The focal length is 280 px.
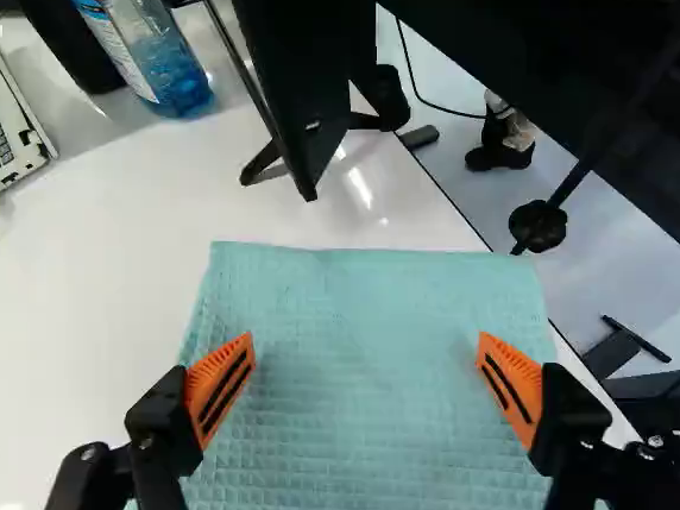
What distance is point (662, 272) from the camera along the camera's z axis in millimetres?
944

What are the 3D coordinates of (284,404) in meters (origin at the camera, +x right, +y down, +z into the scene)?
(-0.035, 0.095, 0.176)

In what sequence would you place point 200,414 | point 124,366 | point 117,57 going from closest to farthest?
point 200,414
point 124,366
point 117,57

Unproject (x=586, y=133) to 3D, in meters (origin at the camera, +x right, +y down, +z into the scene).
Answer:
(0.220, -0.109, 0.242)

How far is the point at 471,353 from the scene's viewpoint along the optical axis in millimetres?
178

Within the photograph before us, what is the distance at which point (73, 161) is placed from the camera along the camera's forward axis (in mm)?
315

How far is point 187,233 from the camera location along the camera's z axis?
25.4cm

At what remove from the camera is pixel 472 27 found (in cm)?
29.9

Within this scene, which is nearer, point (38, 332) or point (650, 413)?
point (38, 332)

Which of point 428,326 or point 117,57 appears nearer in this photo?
point 428,326

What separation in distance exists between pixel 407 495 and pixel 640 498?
10.8cm

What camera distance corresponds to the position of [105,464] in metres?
0.101

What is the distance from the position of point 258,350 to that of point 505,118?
1307mm

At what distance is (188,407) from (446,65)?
6.290 ft

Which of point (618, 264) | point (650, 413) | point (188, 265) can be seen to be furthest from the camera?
point (618, 264)

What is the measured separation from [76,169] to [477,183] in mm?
1274

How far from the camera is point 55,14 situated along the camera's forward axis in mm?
296

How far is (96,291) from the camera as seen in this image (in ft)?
0.776

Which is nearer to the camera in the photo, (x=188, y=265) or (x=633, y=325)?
(x=188, y=265)

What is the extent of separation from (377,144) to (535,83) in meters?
0.159

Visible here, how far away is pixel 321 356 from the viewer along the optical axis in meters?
0.190

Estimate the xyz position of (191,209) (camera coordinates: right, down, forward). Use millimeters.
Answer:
(-131, -40, 267)

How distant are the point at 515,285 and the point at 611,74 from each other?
0.175m
